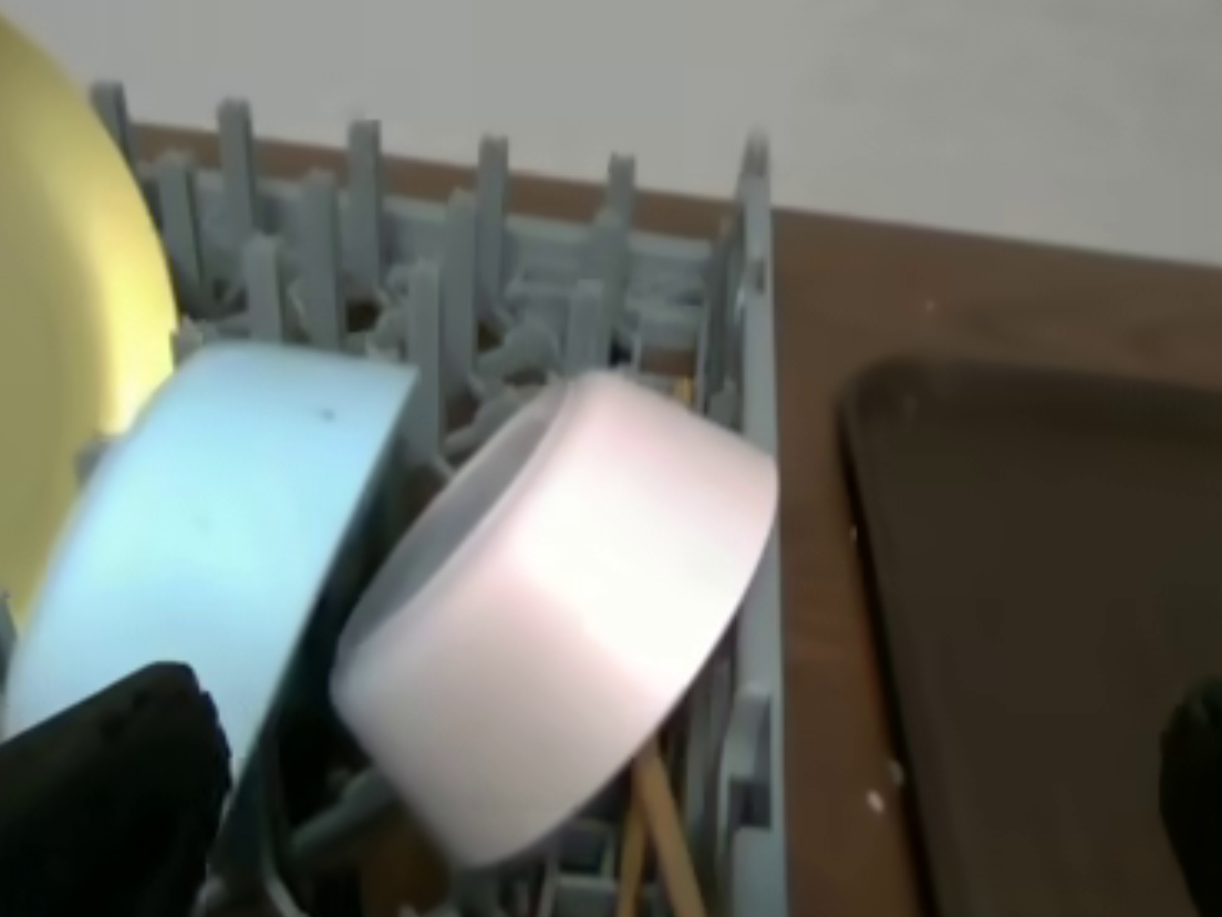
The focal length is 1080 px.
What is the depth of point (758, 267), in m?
0.365
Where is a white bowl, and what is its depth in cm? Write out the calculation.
Position in the image: (546, 606)
Edges: (404, 795), (695, 420)
Apparent span = sqrt((695 - 404)**2 + (795 - 420)**2) = 475 px
True span ~ 9.9 cm
Depth = focal length * true span / apparent span = 1080 * 9.9 / 475 = 22.5 cm
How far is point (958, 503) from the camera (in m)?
0.431
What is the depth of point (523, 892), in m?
0.262
